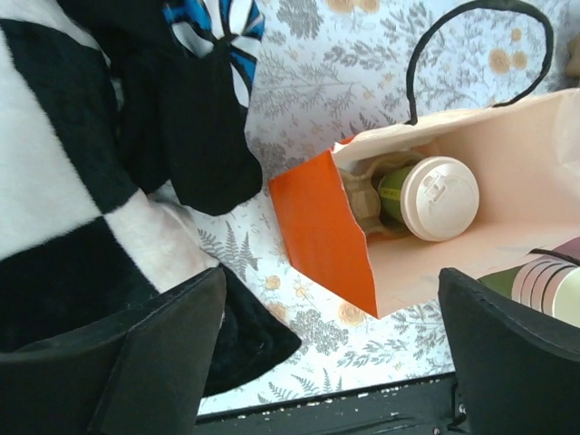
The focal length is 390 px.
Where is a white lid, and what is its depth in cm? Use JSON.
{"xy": [440, 192], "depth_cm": 40.2}
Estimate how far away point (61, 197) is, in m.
0.275
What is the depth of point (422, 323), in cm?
56.4
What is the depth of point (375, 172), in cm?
49.1
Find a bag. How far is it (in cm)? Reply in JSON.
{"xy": [520, 142], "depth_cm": 35.6}
